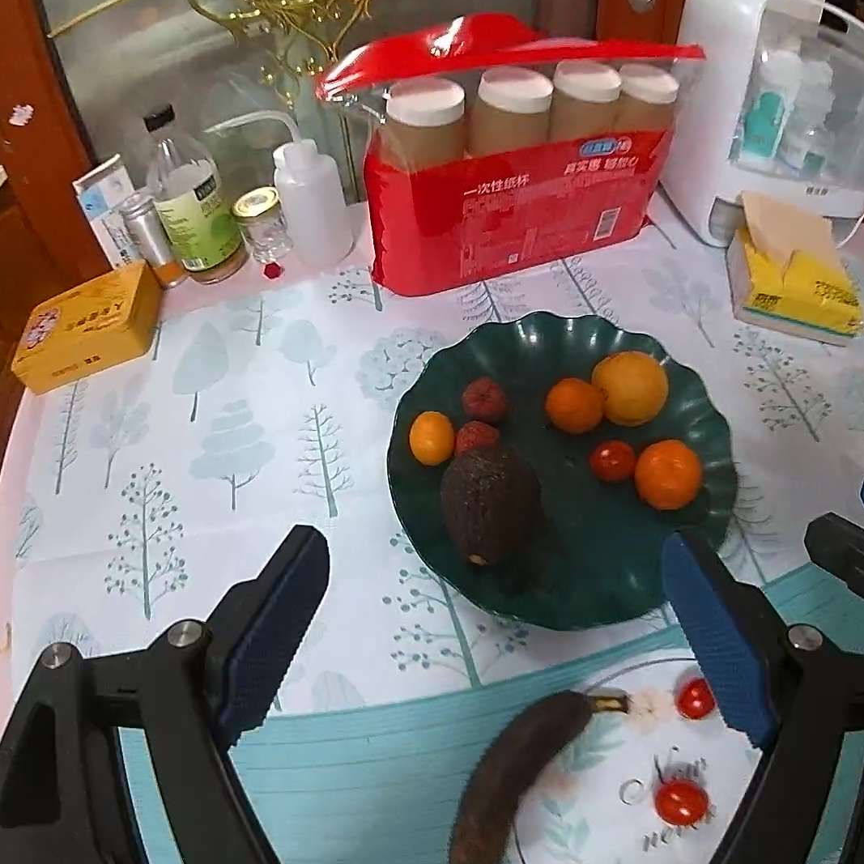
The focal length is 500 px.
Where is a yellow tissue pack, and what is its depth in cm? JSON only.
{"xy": [791, 283], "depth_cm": 38.9}
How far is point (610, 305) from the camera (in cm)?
43.9
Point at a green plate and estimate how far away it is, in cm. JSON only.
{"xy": [589, 568], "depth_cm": 30.2}
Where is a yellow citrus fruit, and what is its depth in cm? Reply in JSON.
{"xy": [629, 381], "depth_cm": 33.4}
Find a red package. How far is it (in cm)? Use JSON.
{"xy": [467, 220], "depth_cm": 37.6}
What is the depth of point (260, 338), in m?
0.418
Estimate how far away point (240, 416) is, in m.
0.371
